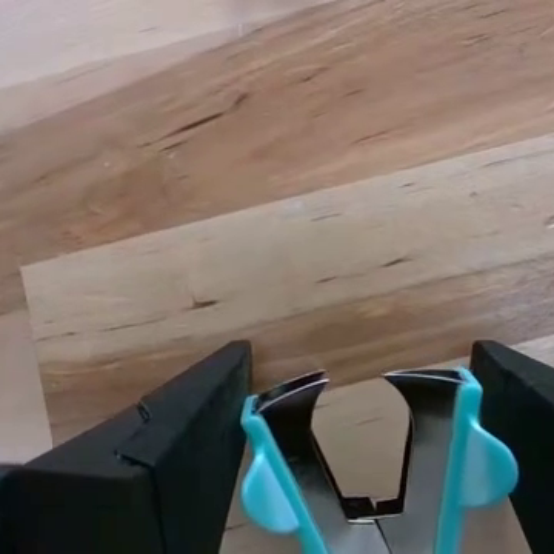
**Question:** What's the left-right and up-down distance between where the gripper is pointing and the teal-handled staple remover at pixel (434, 460)? Answer in inches.
**Answer:** 0.4 to the right, then 0.1 down

**Question:** Tell me the distance from the viewpoint to the teal-handled staple remover at pixel (434, 460). Answer in inches. Digits only.
**Answer:** 3.3

